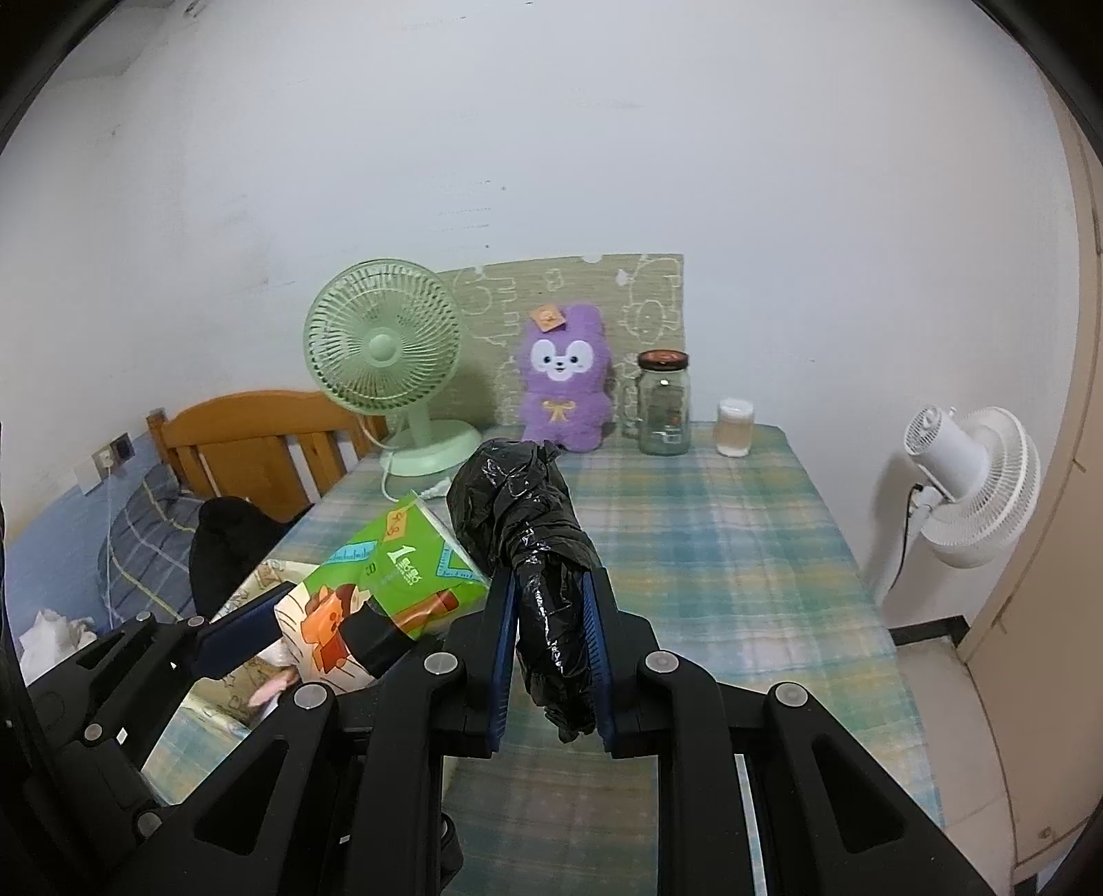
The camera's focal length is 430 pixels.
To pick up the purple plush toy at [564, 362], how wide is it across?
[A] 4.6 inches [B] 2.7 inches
A
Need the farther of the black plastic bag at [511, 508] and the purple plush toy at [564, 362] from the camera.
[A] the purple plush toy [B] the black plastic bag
A
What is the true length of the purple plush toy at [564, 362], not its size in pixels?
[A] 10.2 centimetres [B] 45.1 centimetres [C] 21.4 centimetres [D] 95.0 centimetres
C
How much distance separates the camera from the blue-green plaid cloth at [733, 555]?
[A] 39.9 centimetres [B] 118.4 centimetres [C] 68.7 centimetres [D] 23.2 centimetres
A
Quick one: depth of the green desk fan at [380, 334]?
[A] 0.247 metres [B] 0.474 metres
B
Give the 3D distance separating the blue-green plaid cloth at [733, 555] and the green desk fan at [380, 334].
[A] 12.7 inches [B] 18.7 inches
B
